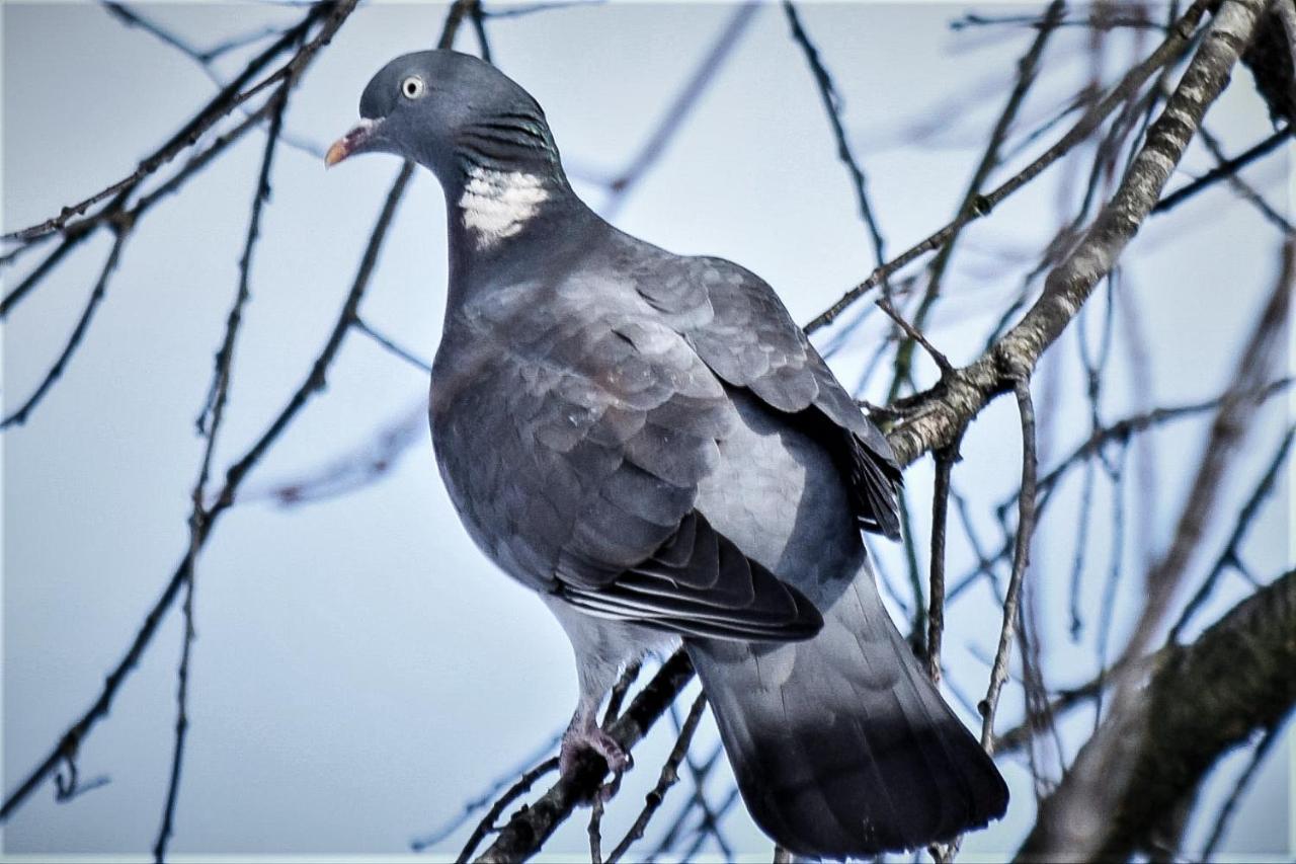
Q: How much distance separates the camera from the thin twig located at (1017,560), in inches? Format: JSON
A: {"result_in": 32.5}
Q: How much distance separates the camera from the surface at (773,626), in inches? Format: JSON
A: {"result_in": 32.2}
Q: How much distance separates the camera from the surface at (624,450), in inches? Format: JSON
A: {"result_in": 35.6}
Q: How much distance separates the camera from the surface at (743,619), in inches? Format: JSON
A: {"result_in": 32.5}
Q: How much distance separates the camera from the surface at (510,403), in inches? Format: JSON
A: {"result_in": 37.5}
Q: How far are the thin twig located at (1017,560) and the surface at (773,626) from each other, in inches? Format: JSON
A: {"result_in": 4.0}
